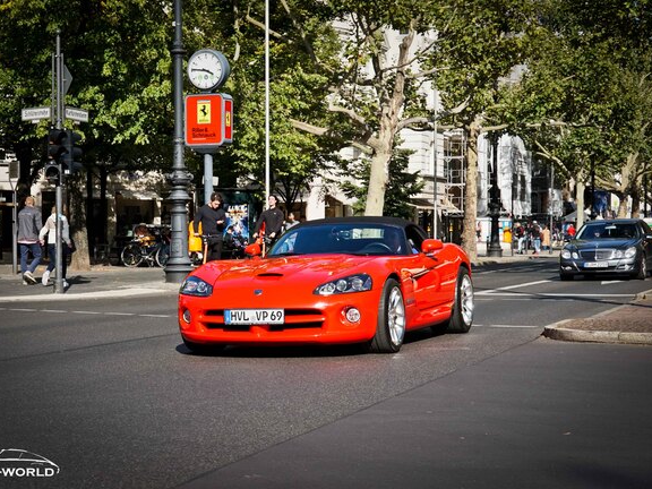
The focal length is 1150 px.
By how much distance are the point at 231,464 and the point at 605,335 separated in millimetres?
7233

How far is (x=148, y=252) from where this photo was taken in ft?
125

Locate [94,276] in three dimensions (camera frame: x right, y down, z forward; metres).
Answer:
(-5.96, 0.83, 29.61)

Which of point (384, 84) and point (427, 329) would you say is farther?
point (384, 84)

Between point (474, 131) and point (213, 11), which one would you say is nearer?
point (213, 11)

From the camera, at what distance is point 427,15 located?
34.8m

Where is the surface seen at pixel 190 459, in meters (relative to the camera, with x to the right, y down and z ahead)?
(-0.70, 1.10, 5.93)

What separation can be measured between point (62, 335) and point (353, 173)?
45391 mm

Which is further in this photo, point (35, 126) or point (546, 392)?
point (35, 126)

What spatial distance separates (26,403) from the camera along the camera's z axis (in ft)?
25.8

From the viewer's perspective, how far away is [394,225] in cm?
1221

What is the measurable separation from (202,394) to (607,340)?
542cm

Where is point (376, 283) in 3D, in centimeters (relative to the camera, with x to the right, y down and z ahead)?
(47, 36, 1075)

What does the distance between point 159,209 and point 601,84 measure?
80.6ft

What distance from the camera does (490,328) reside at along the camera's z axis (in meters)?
13.9

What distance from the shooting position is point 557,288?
77.9 feet

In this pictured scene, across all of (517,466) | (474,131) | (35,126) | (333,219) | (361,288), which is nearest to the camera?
(517,466)

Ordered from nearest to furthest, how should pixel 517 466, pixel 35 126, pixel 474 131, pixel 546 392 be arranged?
pixel 517 466 < pixel 546 392 < pixel 35 126 < pixel 474 131

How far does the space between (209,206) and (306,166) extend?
955 inches

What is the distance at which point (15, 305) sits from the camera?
64.4 ft

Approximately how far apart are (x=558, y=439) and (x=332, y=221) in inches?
242

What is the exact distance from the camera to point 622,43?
2645 cm

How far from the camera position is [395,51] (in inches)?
2868
